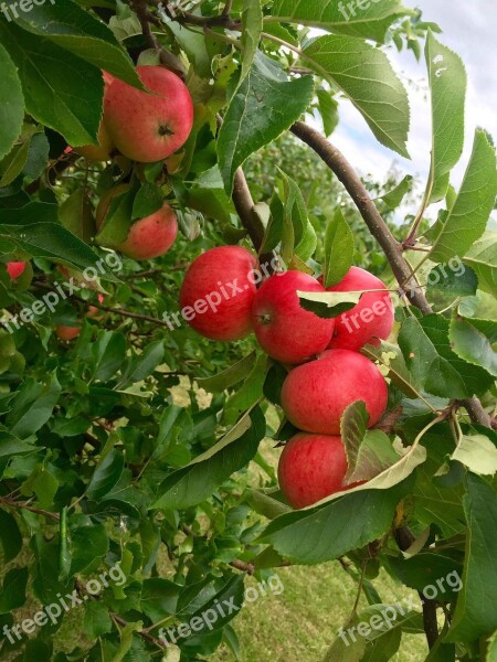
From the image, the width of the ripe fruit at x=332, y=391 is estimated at 7 cm.
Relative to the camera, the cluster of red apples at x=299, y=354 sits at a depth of 67 cm.
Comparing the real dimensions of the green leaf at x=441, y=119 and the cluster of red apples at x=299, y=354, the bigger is the cluster of red apples.
